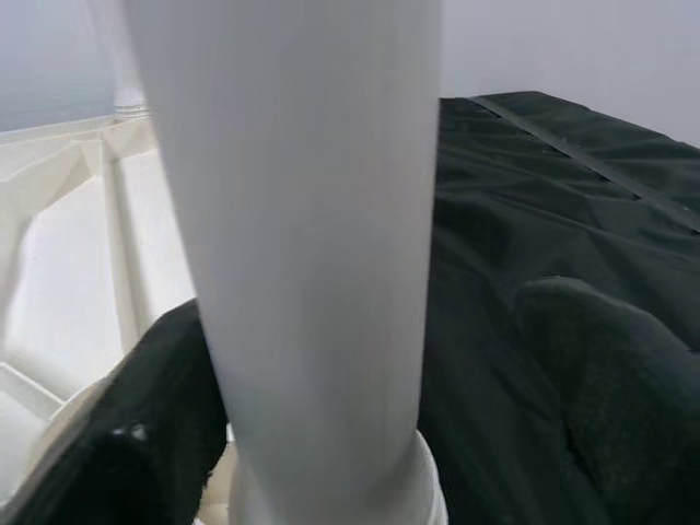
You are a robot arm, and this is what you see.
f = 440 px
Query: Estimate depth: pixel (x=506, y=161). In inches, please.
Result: 14.9 in
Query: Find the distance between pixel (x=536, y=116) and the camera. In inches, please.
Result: 19.3 in
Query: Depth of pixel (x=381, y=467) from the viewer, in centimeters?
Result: 7.5 cm
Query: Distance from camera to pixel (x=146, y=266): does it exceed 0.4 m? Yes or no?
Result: no
